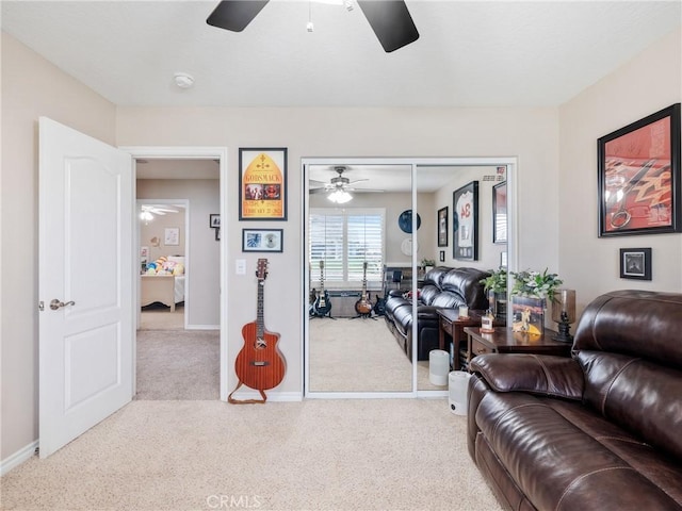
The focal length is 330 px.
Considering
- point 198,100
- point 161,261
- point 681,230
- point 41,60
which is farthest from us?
point 161,261

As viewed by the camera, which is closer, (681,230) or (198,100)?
(681,230)

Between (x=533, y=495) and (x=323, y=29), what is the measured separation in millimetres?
2319

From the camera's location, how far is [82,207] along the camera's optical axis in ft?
7.30

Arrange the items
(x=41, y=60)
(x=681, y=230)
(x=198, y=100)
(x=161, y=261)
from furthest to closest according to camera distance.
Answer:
1. (x=161, y=261)
2. (x=198, y=100)
3. (x=41, y=60)
4. (x=681, y=230)

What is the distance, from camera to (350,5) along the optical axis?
4.36ft

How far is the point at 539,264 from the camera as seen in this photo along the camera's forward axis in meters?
2.79

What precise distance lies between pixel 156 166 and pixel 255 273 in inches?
112

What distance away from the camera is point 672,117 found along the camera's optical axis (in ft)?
5.86

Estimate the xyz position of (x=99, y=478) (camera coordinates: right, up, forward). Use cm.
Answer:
(-133, -123, 182)

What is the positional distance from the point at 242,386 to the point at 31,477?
1.30 metres

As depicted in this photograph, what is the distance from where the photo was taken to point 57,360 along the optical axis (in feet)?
6.75

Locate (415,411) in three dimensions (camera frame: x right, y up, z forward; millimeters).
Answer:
(580, -1222, 2578)

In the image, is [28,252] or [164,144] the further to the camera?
[164,144]

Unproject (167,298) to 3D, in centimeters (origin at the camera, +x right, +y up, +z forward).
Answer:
(-342, -85, 652)

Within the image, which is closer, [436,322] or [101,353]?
[101,353]

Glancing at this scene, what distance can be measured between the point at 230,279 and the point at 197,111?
143 centimetres

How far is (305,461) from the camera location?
6.42ft

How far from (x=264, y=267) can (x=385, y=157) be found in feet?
4.49

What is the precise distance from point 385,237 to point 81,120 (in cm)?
254

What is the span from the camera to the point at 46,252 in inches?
78.2

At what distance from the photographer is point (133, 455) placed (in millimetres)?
2023

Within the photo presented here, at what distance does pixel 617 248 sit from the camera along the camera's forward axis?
2.18 meters
